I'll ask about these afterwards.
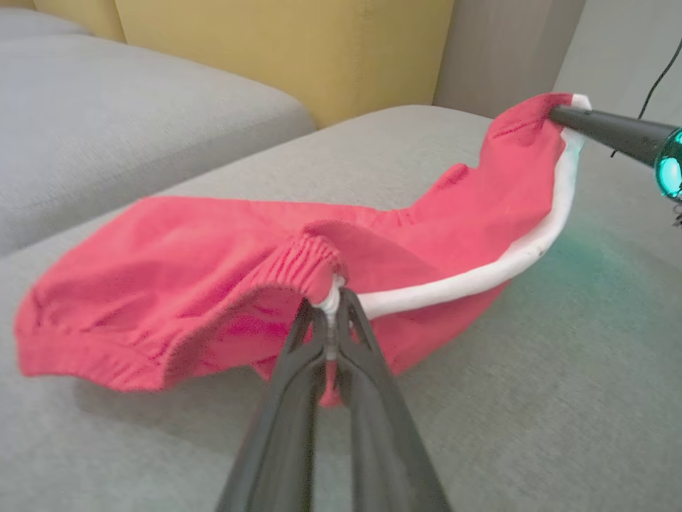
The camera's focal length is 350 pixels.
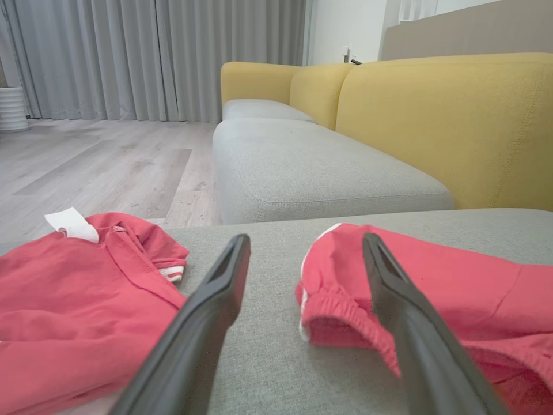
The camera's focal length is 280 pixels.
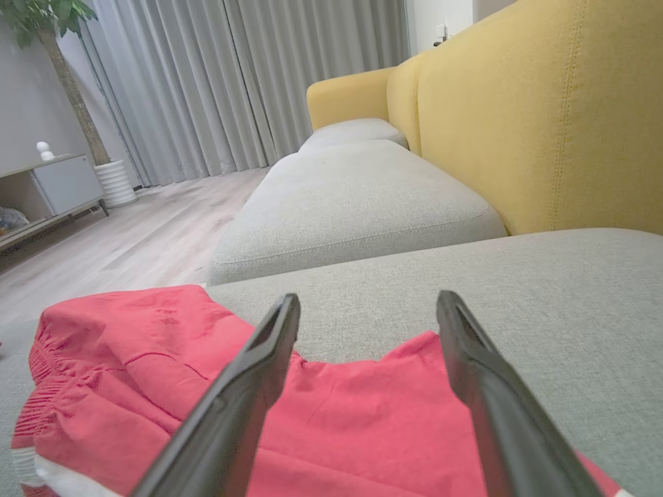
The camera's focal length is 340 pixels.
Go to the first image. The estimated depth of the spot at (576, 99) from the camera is 25 centimetres.
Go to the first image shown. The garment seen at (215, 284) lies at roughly 17 centimetres from the camera.
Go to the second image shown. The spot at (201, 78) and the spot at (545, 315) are 367 centimetres apart.
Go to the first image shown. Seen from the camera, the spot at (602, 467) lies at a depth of 17 centimetres.
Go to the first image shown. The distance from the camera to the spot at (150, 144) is 48 centimetres.
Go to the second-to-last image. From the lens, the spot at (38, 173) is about 163 centimetres away.
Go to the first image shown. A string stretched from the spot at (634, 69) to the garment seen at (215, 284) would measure 106 centimetres.
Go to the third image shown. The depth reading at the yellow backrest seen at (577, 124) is 45 centimetres.
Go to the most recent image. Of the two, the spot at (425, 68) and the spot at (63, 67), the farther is the spot at (63, 67).
